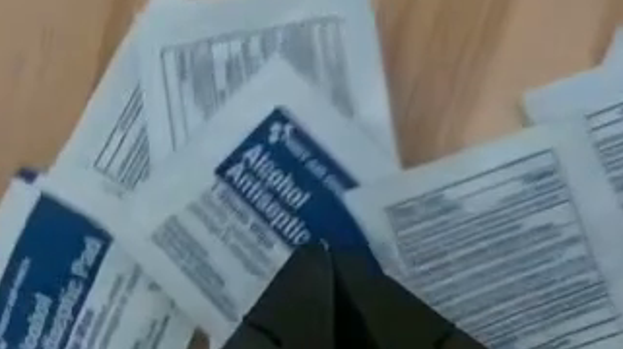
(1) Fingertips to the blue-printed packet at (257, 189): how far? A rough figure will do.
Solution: 2 cm
